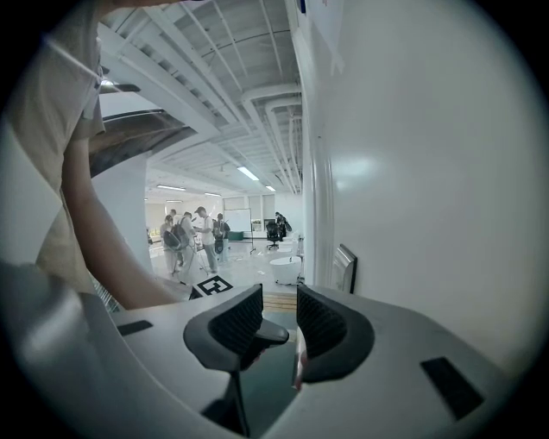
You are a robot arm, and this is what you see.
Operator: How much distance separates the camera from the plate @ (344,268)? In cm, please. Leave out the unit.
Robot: 15.3
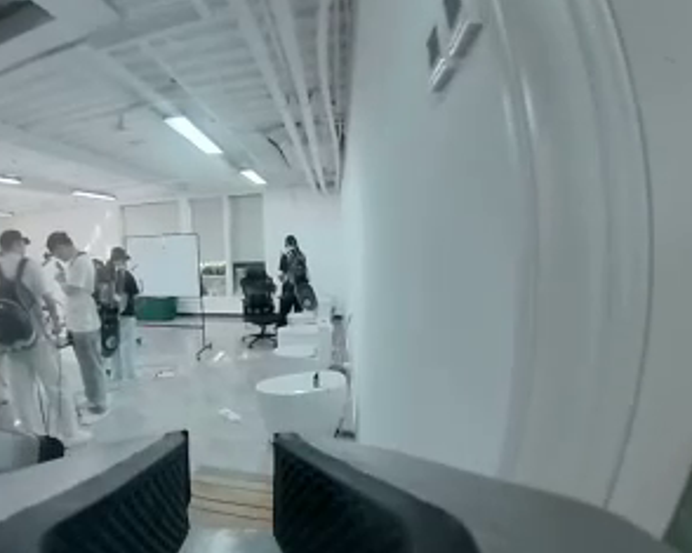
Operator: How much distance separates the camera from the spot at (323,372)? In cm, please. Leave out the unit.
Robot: 273.7
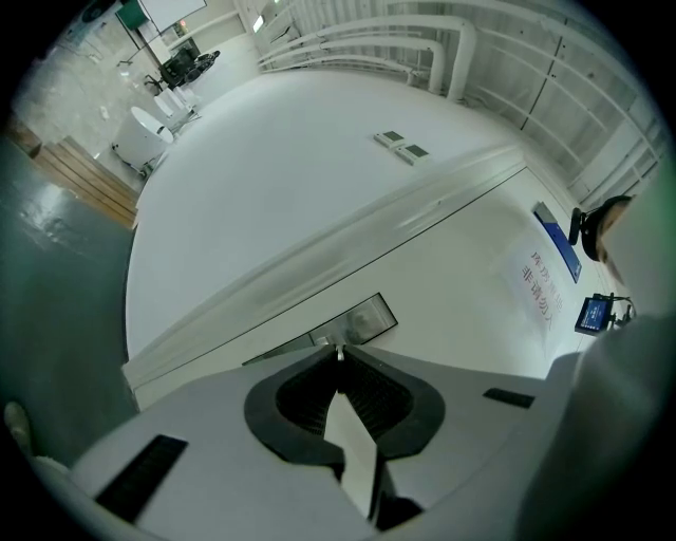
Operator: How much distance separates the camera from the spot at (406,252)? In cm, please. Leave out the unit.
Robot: 31.4
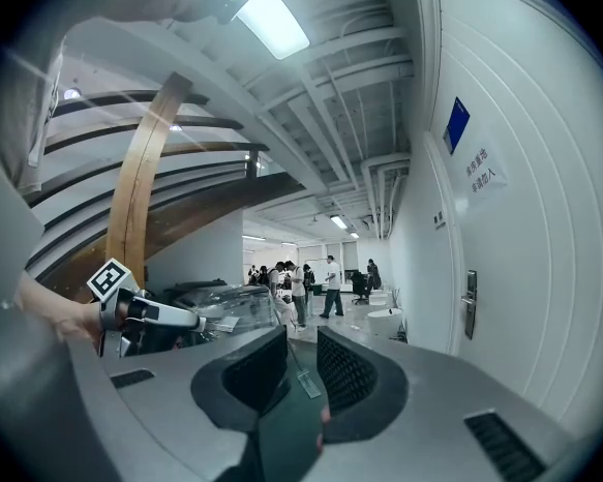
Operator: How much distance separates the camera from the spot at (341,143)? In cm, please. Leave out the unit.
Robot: 125.1
